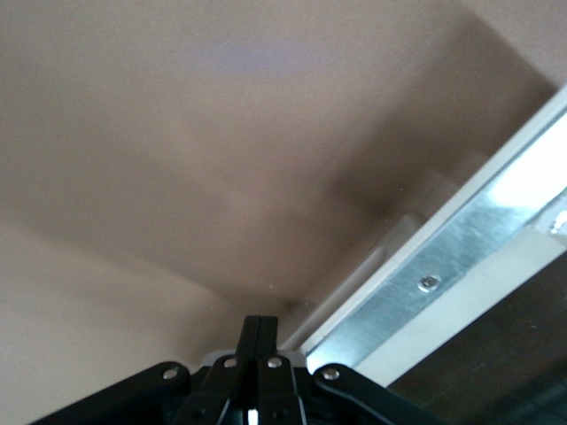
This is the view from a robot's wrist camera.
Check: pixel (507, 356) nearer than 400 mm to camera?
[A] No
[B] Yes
B
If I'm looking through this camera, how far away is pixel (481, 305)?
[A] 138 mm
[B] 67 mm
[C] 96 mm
A
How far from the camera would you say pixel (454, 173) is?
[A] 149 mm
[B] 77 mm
A
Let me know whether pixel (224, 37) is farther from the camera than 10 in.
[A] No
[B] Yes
A
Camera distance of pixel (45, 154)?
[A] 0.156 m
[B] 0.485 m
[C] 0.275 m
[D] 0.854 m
A
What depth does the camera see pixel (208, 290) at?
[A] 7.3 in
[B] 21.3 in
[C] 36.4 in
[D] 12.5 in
A
